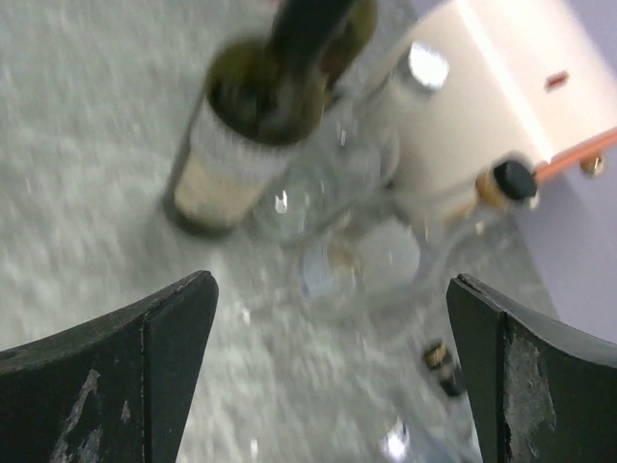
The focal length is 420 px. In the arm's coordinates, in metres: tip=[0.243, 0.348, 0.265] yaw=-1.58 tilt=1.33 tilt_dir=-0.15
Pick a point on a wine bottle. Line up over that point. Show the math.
Wine bottle: at (259, 115)
Going straight down, the gripper lands at: (189, 360)
Offset right in the image ≈ -0.015 m (measured in the arm's xy plane; from this camera angle, the point appears right of the landing spot)
Offset up in the image ≈ 0.113 m
Image right, in the arm's axes = (cos(yaw), sin(yaw)) = (cos(-1.58), sin(-1.58)) = (-0.009, -1.000)
Image up, in the arm's axes = (-sin(yaw), cos(yaw)) = (1.000, -0.009)
Move = offset right × image right + offset up × image up = -0.015 × (-0.009, -1.000) + 0.113 × (1.000, -0.009) = (0.113, 0.014) m
New position = tip + move = (0.243, 0.348) + (0.113, 0.014) = (0.356, 0.362) m
Length of the move = √(0.113² + 0.014²) = 0.114 m
Lined up to begin with (within 0.02 m)? 0.114 ≥ 0.02, so no
